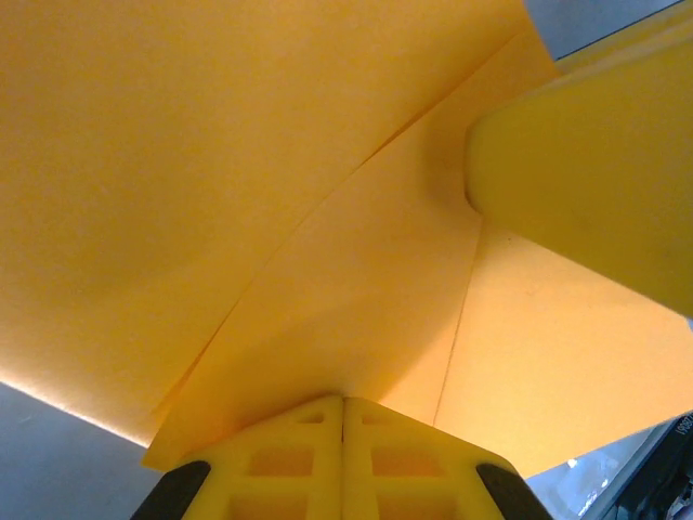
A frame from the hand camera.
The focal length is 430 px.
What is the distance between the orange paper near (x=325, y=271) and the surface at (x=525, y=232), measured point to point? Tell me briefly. Best guess: 3.4 cm.
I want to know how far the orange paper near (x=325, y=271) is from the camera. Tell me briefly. About 7.8 cm from the camera.
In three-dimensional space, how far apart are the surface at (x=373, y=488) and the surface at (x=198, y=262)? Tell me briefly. Estimated: 4.1 cm.
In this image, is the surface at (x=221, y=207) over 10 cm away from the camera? no
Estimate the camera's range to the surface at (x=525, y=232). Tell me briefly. The surface at (x=525, y=232) sits about 6.3 cm away.
